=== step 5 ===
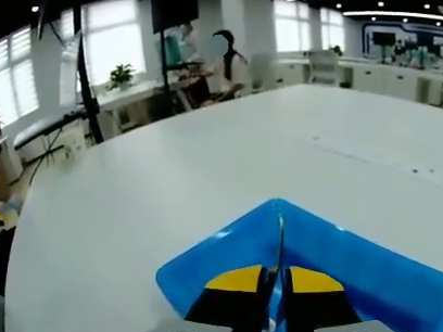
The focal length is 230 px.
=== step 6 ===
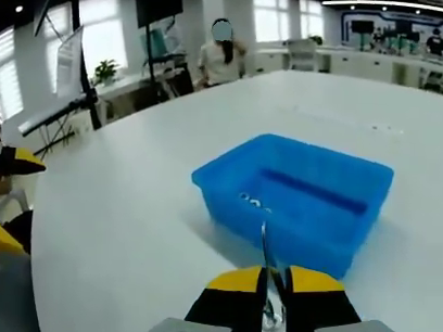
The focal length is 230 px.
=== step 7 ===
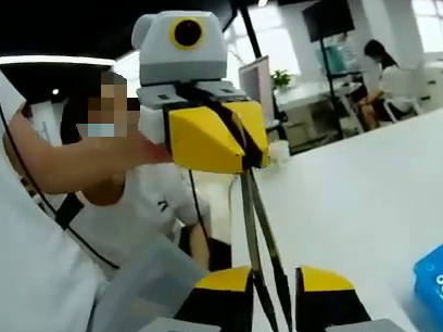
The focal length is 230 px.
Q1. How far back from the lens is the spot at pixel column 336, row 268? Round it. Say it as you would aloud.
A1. thirty centimetres

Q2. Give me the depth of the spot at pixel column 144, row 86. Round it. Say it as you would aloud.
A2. eighteen centimetres

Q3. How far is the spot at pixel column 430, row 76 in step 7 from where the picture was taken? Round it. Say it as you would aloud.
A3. two hundred six centimetres

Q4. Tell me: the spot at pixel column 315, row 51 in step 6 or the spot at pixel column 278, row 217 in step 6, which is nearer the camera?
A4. the spot at pixel column 278, row 217 in step 6

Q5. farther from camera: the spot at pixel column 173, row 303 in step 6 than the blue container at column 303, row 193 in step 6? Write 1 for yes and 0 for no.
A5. 0

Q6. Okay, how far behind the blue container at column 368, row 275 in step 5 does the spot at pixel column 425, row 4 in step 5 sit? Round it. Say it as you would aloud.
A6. two hundred forty-nine centimetres

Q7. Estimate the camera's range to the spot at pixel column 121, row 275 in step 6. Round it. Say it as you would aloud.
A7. twenty centimetres

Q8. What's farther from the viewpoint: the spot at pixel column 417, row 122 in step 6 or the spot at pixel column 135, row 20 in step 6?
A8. the spot at pixel column 135, row 20 in step 6

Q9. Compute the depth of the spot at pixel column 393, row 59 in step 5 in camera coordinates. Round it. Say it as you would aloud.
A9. three hundred seventy-one centimetres

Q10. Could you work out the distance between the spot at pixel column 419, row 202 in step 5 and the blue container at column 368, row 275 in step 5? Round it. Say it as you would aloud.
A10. sixteen centimetres

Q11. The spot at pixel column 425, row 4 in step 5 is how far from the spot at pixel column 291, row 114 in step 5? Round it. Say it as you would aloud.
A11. five hundred eighty-eight centimetres

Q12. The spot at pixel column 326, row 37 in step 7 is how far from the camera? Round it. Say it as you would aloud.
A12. one hundred sixty centimetres

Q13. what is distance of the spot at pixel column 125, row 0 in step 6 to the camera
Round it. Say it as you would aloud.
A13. three hundred forty-six centimetres

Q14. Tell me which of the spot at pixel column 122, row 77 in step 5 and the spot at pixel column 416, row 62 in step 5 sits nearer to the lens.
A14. the spot at pixel column 122, row 77 in step 5

